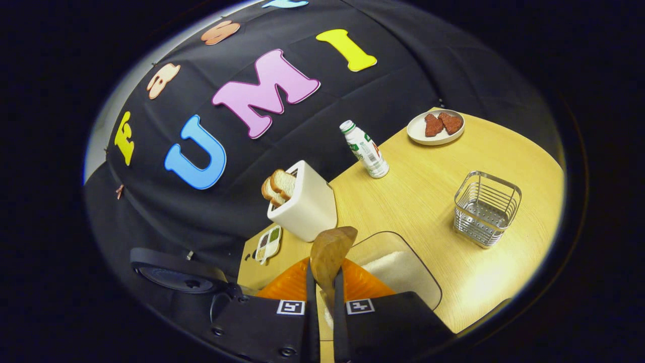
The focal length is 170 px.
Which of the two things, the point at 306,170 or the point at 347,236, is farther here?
the point at 306,170

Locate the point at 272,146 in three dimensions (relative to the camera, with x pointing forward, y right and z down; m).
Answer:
(0.620, -0.210, -0.179)

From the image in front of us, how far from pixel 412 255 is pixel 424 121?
1.642 ft

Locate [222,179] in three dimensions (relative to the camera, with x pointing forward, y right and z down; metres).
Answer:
(0.628, -0.461, -0.030)

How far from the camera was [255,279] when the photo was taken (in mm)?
459

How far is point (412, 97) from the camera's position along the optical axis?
58.9 cm

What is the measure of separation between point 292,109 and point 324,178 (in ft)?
1.21

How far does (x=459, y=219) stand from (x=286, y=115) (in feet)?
2.12

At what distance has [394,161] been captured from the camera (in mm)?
468

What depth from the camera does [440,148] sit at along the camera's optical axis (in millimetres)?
356

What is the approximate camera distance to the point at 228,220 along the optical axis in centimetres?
71.5

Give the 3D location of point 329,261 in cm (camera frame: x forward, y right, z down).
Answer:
(10.4, 0.3, 6.2)

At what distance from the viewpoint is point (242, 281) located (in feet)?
1.66

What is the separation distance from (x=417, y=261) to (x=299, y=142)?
1.971 feet

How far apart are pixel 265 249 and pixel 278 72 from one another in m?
0.78

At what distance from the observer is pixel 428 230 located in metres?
0.25

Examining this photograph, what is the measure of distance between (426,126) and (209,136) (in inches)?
33.01

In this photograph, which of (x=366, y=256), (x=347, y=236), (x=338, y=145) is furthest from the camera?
(x=338, y=145)

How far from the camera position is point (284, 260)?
1.464ft

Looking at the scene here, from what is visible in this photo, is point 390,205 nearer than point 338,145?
Yes

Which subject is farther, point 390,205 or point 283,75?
point 283,75

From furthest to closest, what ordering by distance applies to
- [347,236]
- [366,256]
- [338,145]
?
[338,145] → [366,256] → [347,236]

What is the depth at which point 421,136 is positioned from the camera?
432 millimetres
